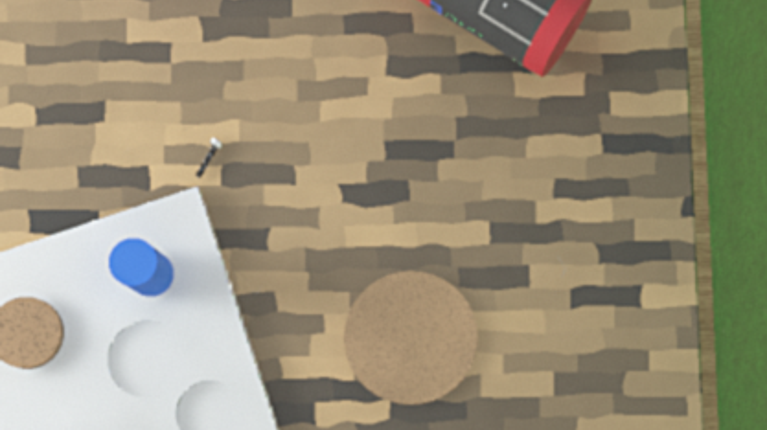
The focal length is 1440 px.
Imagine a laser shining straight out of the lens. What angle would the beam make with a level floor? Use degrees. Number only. 78
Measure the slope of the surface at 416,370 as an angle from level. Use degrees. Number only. 0
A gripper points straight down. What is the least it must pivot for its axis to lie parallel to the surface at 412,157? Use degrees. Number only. 90
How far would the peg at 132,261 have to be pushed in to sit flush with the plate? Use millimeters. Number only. 54
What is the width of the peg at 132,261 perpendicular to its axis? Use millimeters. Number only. 31
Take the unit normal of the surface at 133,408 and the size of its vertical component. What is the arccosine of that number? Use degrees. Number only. 0
